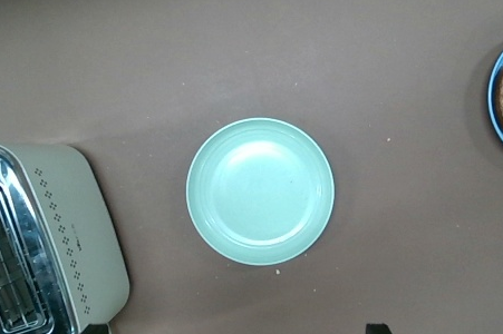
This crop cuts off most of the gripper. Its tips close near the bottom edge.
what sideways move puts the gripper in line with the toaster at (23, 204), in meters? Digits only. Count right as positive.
-0.232
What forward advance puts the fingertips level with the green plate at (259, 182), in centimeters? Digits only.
43.5
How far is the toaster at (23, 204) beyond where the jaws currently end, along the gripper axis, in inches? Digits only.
10.4
